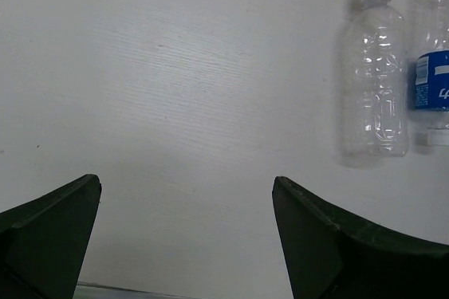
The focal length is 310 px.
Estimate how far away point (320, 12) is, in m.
0.40
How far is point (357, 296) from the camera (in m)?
0.07
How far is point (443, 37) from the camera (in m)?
0.42
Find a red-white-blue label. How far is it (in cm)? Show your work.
Pixel: (436, 68)
Endpoints: (435, 52), (435, 110)
Span in pixels = 110 - 52 = 58 px
Real span ≈ 7.1 cm
Depth = focal length · real span / span in pixels = 310 · 7.1 / 58 = 37.9 cm
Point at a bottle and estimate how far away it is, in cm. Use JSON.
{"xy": [374, 112], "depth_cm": 41.0}
